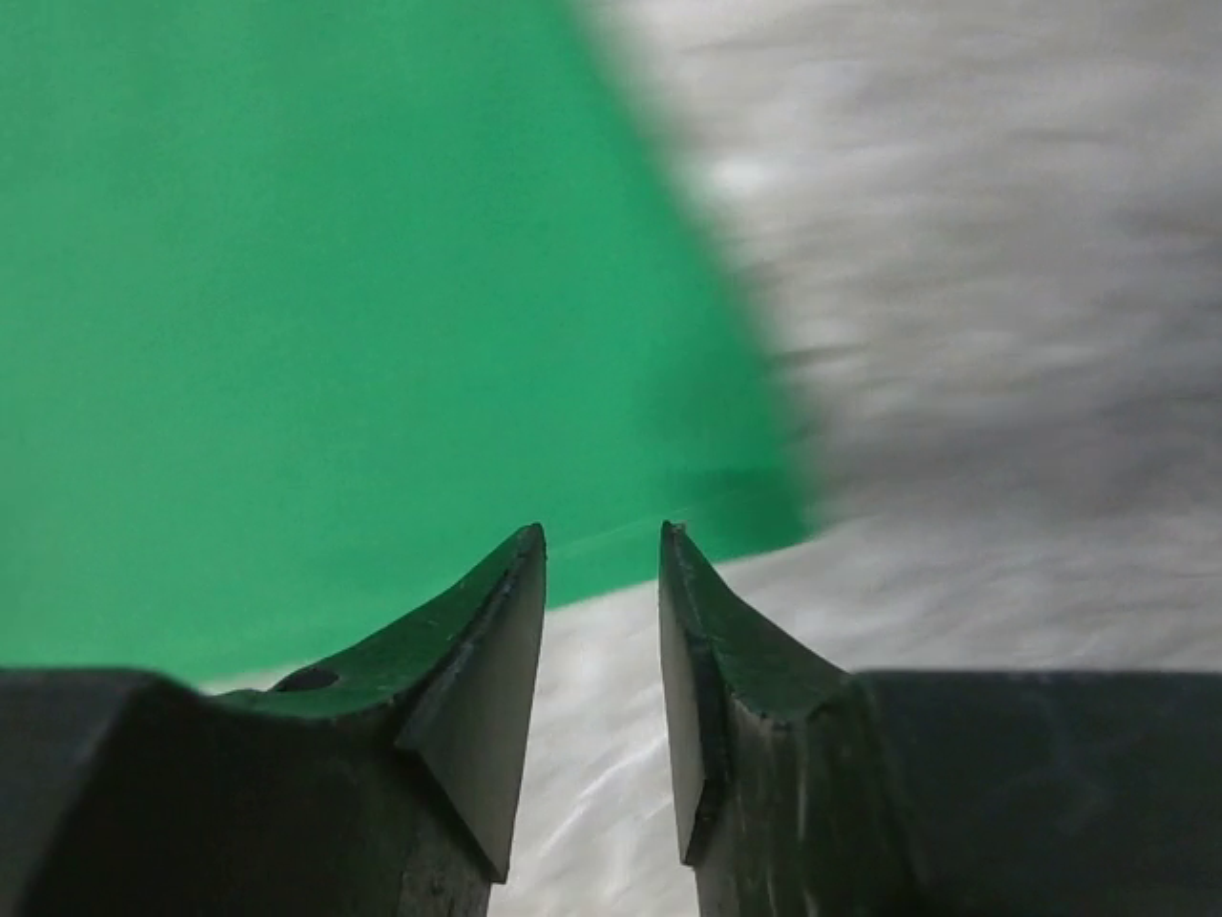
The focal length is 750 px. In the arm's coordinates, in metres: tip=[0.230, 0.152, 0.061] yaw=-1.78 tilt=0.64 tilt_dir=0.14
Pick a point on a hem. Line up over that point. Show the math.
Hem: pixel (774, 507)
Where the gripper would land: (657, 472)
Offset right in the image ≈ 0.030 m
Offset up in the image ≈ -0.007 m
Image right, in the arm's axes = (cos(yaw), sin(yaw)) = (cos(-1.78), sin(-1.78)) = (-0.208, -0.978)
Image up, in the arm's axes = (-sin(yaw), cos(yaw)) = (0.978, -0.208)
Move = offset right × image right + offset up × image up = 0.030 × (-0.208, -0.978) + (-0.007) × (0.978, -0.208) = (-0.013, -0.028) m
Goal = tip + move = (0.230, 0.152) + (-0.013, -0.028) = (0.217, 0.124) m
Length of the move = √((-0.013)² + (-0.028)²) = 0.031 m
Already lined up (within 0.02 m)? 0.031 ≥ 0.02, so no
